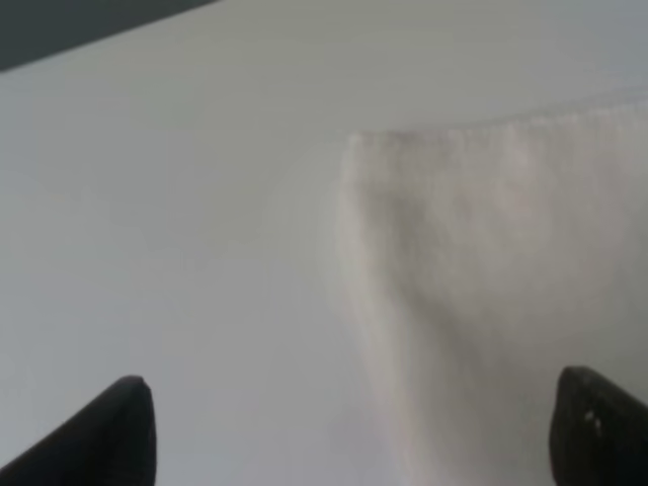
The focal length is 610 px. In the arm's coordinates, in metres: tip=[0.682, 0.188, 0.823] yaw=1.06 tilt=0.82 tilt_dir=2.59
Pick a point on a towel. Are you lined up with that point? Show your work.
Towel: pixel (493, 240)
Where the gripper would land if it went straight down: (330, 444)
Error right in the picture: about 0.060 m
Error up in the picture: about 0.069 m
Picture right, in the arm's axes = (cos(yaw), sin(yaw)) = (cos(1.06), sin(1.06)) = (0.489, 0.872)
Picture up, in the arm's axes = (-sin(yaw), cos(yaw)) = (-0.872, 0.489)
Move = error right * picture right + error up * picture up = 0.060 * (0.489, 0.872) + 0.069 * (-0.872, 0.489) = (-0.031, 0.086) m
Goal = tip + move = (0.682, 0.188) + (-0.031, 0.086) = (0.651, 0.274) m
Length of the move = sqrt((-0.031)^2 + 0.086^2) = 0.091 m
Lined up (within 0.02 m)? 0.091 >= 0.02, so no
